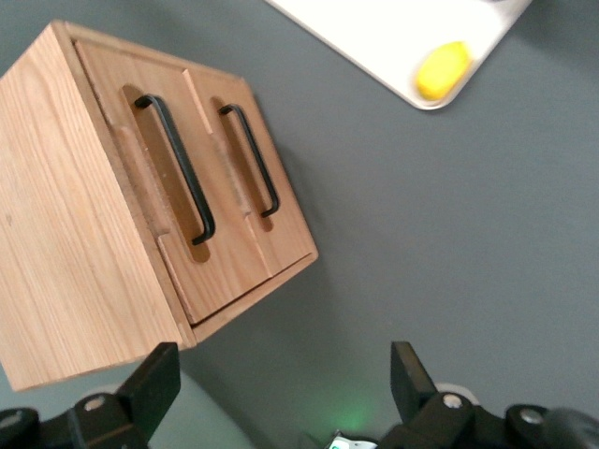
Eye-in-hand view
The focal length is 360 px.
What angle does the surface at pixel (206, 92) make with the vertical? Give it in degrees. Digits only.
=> 2
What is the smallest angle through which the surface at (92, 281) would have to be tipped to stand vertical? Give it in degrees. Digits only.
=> 89
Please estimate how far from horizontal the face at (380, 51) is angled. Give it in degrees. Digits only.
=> 1
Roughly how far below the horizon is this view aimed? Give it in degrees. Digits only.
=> 62
